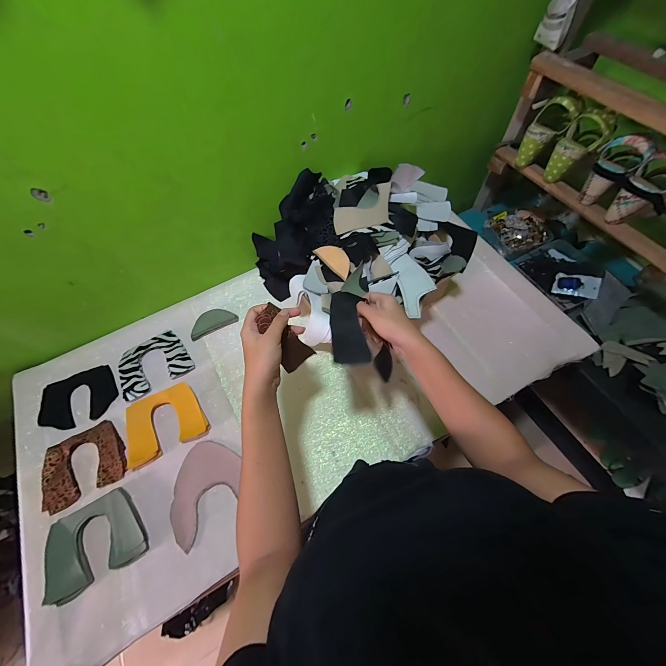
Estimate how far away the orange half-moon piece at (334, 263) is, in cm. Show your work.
Edges: (314, 249), (346, 279)
True size ≈ 9.4 cm
Apparent size = √((346 - 314)² + (279 - 249)²) = 44 px
Focal length ≈ 290 px
Distance = focal length · true size / apparent size = 290 · 9.4 / 44 = 62.0 cm
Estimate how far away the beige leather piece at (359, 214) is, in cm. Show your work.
Edges: (333, 215), (388, 201)
True size ≈ 12.2 cm
Apparent size = √((388 - 333)² + (215 - 201)²) = 57 px
Distance = focal length · true size / apparent size = 290 · 12.2 / 57 = 62.1 cm
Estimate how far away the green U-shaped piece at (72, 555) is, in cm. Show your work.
Edges: (42, 601), (147, 536)
True size ≈ 22.1 cm
Apparent size = √((147 - 42)² + (601 - 536)²) = 123 px
Distance = focal length · true size / apparent size = 290 · 22.1 / 123 = 52.1 cm
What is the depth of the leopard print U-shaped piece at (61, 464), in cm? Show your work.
Edges: (41, 488), (124, 445)
True size ≈ 18.9 cm
Apparent size = √((124 - 41)² + (488 - 445)²) = 93 px
Distance = focal length · true size / apparent size = 290 · 18.9 / 93 = 58.9 cm
